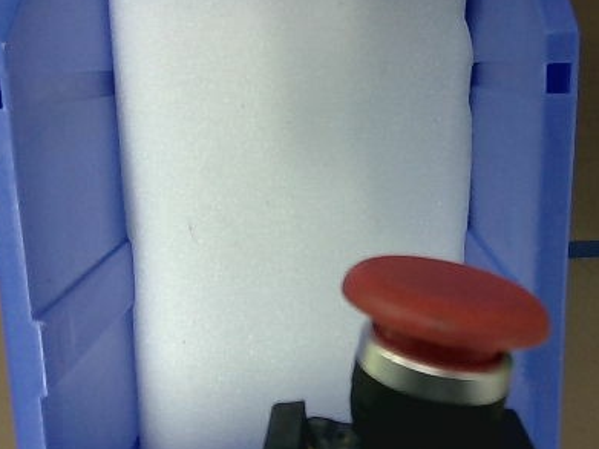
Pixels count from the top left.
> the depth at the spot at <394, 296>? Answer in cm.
It's about 14.6 cm away.
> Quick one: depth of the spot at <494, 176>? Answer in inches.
12.0 in or so.
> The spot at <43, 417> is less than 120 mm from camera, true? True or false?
False
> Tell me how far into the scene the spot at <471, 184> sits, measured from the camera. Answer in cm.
It's 34.9 cm away.
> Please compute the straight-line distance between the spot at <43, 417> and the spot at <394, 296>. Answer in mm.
Approximately 178 mm.
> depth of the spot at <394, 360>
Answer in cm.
Looks like 14.0 cm.
